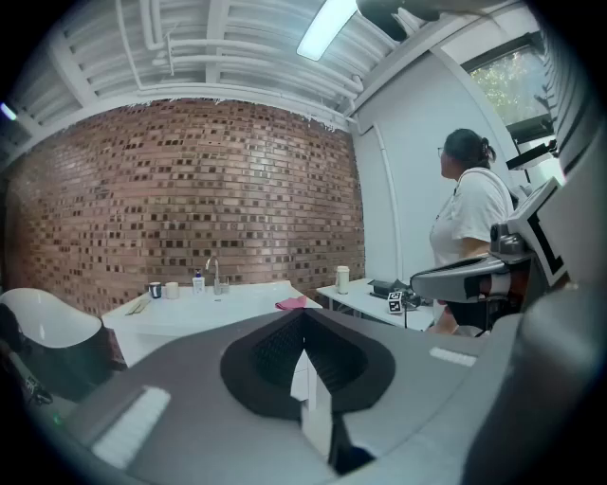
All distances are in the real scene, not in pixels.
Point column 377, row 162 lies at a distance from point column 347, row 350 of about 1.62 m.
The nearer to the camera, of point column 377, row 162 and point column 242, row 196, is point column 242, row 196.
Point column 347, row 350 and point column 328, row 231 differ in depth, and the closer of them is point column 347, row 350.
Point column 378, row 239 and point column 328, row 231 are 0.51 m apart.
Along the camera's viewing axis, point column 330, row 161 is 1.32 m out.
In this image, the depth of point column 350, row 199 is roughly 1.40 m.
